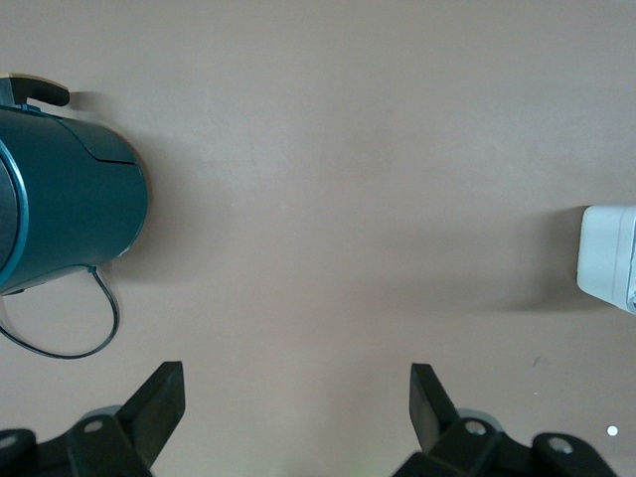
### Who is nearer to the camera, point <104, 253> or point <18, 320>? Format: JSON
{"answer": "point <104, 253>"}

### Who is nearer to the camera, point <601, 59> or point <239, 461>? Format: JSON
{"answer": "point <601, 59>"}

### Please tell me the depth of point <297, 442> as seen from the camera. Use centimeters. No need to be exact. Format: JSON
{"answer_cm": 68}

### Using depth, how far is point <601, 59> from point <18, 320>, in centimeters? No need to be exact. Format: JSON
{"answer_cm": 103}

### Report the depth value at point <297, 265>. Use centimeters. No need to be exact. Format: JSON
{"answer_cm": 63}

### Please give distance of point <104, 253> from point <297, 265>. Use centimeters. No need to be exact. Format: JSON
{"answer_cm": 29}

